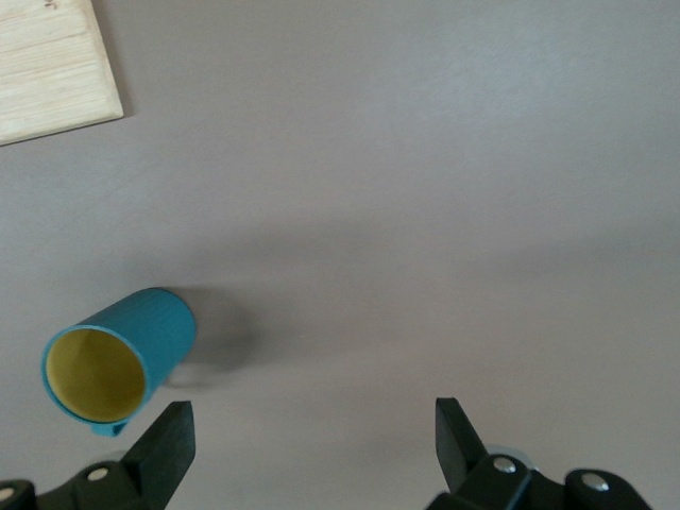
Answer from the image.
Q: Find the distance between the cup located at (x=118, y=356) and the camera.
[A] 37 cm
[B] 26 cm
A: A
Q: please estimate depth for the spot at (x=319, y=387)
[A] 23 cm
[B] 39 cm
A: B
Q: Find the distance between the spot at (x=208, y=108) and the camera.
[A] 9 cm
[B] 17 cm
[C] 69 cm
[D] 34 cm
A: D
